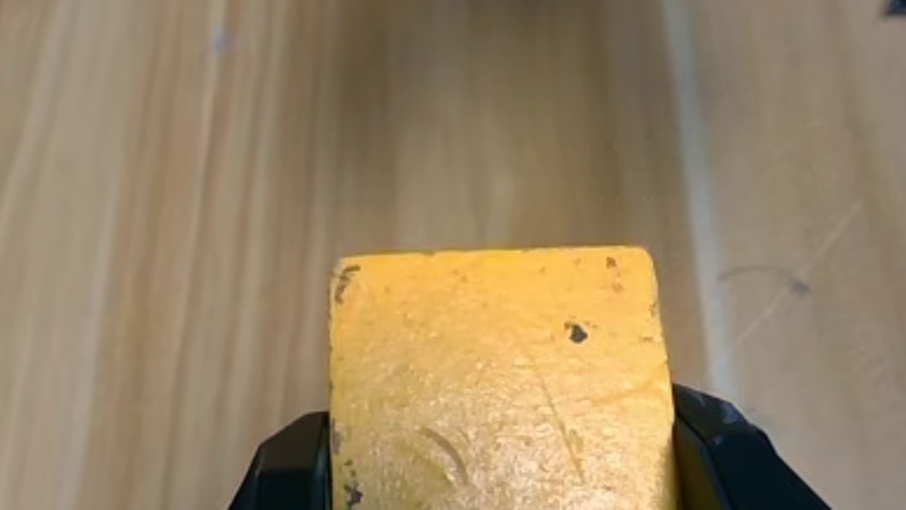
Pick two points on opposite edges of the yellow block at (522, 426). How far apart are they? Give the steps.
Physical size ≈ 3.7 cm
Edge pixels: (334, 433), (673, 421)
Size in pixels = sqrt((673 - 334)^2 + (433 - 421)^2) = 339 px
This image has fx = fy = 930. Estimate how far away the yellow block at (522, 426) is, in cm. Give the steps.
Depth = focal length * physical size / size in pixels = 930 * 3.7 / 339 = 10.2 cm
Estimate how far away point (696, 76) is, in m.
0.268
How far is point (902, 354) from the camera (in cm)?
22.8
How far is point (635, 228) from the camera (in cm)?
25.0
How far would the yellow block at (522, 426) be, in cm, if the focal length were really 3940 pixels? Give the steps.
Depth = focal length * physical size / size in pixels = 3940 * 3.7 / 339 = 43.0 cm
